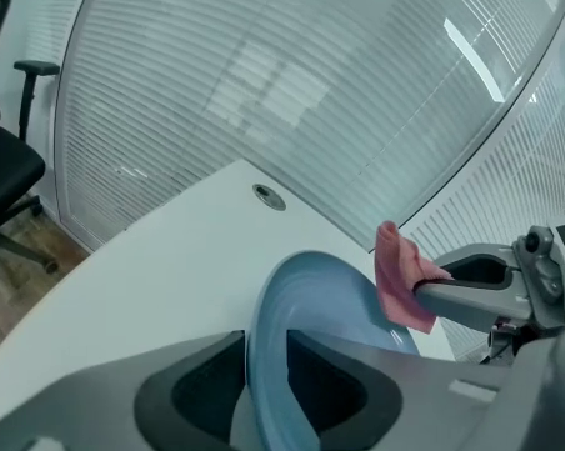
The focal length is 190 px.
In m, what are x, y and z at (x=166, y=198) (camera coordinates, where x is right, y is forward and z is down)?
(-0.320, 0.471, -0.082)

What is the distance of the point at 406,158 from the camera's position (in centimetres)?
37.5

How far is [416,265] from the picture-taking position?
0.143 m

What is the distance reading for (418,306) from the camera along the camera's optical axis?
14.7 cm

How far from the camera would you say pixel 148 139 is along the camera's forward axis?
1.349 feet

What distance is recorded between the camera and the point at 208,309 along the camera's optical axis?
119 millimetres

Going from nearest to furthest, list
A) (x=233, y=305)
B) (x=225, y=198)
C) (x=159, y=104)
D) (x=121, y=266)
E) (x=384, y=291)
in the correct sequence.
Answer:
(x=121, y=266), (x=233, y=305), (x=384, y=291), (x=225, y=198), (x=159, y=104)

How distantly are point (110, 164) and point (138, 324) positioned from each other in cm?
63.0

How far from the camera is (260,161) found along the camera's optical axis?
0.412m

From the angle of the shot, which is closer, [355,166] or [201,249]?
[201,249]

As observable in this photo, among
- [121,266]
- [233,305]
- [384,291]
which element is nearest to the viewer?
[121,266]

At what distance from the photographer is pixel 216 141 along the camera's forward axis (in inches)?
15.70

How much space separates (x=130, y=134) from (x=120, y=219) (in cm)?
29.2

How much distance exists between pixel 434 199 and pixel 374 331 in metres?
0.378

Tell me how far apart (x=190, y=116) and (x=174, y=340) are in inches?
17.82

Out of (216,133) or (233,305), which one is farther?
(216,133)

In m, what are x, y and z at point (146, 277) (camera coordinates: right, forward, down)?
(-0.090, 0.104, 0.034)

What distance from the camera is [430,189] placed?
15.66 inches

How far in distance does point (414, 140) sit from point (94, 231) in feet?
3.530

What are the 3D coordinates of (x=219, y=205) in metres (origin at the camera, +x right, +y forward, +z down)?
(-0.074, 0.215, -0.024)

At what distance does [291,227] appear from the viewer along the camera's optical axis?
29.3 centimetres

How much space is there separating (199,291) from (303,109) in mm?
379
